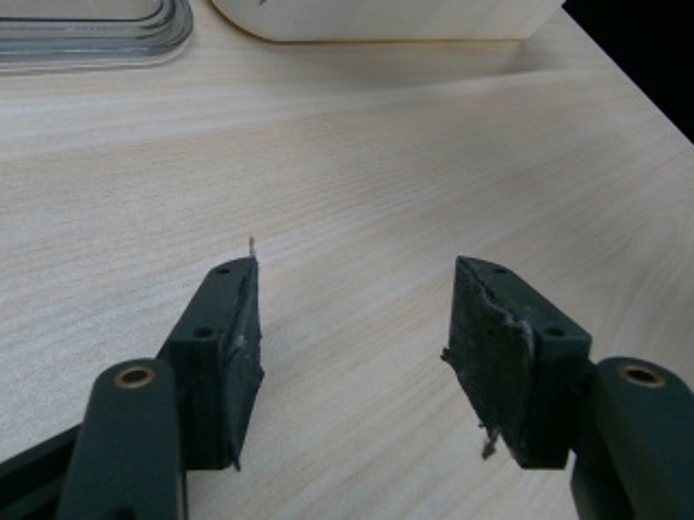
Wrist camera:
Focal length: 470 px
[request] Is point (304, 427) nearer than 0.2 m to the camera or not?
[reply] Yes
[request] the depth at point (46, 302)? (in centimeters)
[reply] 10.4 cm
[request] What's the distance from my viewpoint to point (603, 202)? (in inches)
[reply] 11.5 in
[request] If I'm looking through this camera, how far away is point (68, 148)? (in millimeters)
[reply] 127 mm
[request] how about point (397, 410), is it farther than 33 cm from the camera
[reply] No
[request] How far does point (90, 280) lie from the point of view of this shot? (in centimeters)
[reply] 11.2 cm
